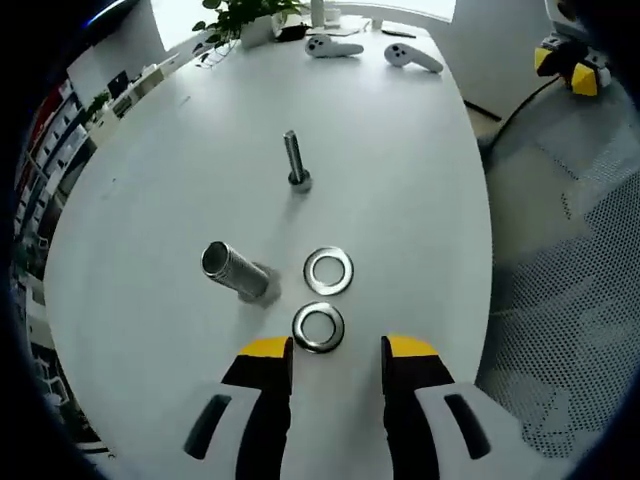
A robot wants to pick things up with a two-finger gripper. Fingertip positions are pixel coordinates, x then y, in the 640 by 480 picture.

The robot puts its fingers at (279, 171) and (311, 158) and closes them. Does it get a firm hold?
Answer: Yes

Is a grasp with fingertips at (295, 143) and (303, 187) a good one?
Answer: Yes

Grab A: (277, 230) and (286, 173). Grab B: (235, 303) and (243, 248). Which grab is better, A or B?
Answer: B

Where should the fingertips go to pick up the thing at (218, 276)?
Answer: [[224, 304], [257, 246]]

